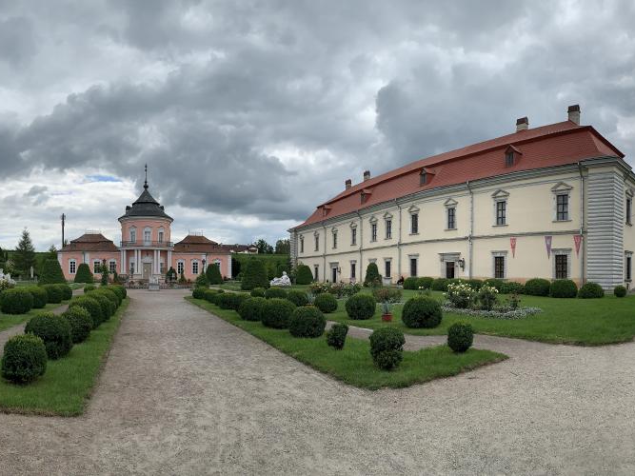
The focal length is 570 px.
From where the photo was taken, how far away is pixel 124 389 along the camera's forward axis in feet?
27.8

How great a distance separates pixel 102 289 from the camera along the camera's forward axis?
2072 centimetres

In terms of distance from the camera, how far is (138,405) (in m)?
7.70

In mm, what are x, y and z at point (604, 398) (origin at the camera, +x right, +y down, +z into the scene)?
(3910, 2265, 8958)

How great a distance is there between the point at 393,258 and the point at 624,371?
31461mm

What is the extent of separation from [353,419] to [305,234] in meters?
52.5

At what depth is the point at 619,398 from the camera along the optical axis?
8.97m

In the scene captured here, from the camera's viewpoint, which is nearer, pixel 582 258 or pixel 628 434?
pixel 628 434

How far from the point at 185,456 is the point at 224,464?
1.53ft

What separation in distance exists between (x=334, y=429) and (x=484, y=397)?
2692 millimetres

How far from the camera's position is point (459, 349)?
38.0ft

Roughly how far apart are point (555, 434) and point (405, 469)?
2.26m

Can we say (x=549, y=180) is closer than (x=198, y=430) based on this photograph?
No

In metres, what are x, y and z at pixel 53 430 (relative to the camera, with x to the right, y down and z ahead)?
(-3.14, 2.31, 6.31)

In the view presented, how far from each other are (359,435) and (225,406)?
1990mm

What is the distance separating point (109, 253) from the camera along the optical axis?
5871 centimetres

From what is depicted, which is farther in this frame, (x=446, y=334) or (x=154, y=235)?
(x=154, y=235)

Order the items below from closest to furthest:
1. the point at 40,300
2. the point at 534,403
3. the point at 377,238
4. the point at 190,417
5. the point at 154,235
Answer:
the point at 190,417 → the point at 534,403 → the point at 40,300 → the point at 377,238 → the point at 154,235

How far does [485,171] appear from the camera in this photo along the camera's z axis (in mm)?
35418

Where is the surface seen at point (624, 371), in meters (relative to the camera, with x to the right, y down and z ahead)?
(5.01, 2.26, 10.79)

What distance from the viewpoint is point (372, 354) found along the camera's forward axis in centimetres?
1027

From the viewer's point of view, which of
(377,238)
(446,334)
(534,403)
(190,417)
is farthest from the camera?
(377,238)

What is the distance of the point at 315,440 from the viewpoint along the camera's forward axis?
266 inches
